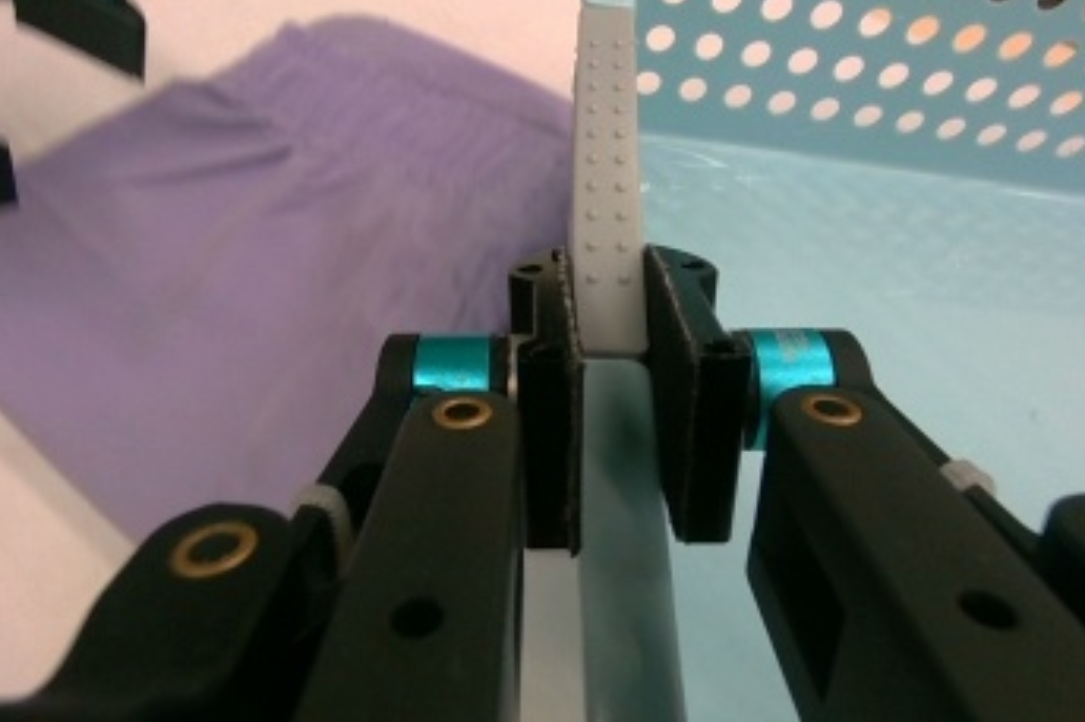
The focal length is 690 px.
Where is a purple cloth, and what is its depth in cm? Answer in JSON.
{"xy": [298, 212], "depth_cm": 26.3}
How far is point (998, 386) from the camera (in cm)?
21.9
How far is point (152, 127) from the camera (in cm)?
25.3
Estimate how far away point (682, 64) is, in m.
0.23
